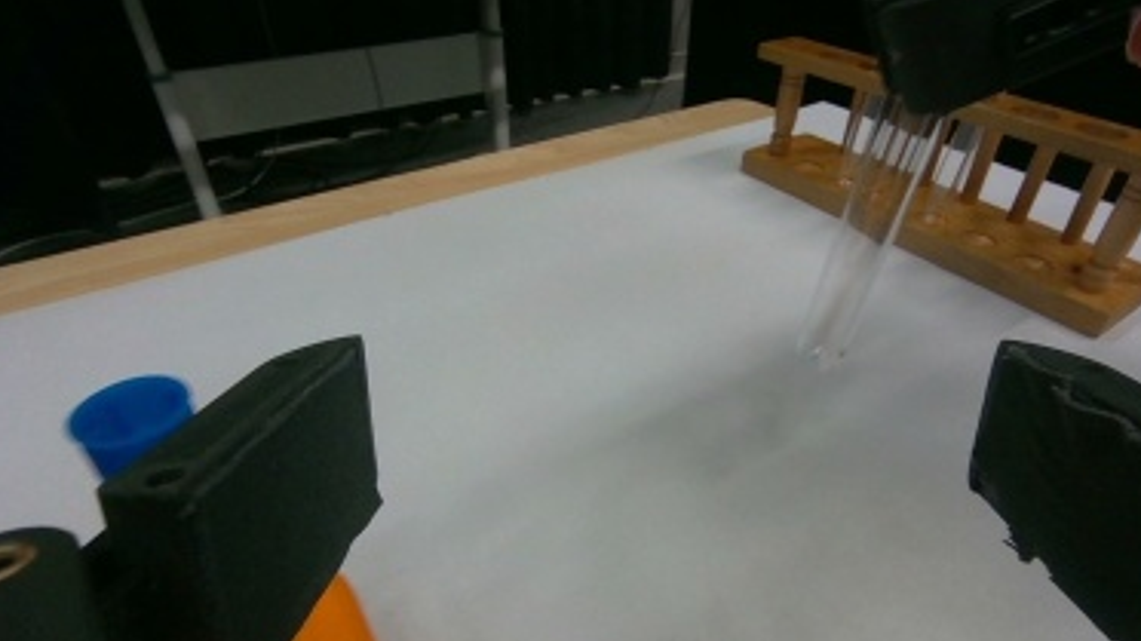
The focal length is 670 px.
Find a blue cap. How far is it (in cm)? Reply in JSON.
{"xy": [130, 415], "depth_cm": 10.0}
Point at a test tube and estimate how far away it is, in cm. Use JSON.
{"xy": [906, 133], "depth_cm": 14.7}
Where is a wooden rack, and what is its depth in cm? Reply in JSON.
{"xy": [1078, 280], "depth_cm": 33.0}
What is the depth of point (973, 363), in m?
0.303
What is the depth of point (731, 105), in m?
0.641
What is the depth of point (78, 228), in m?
1.430
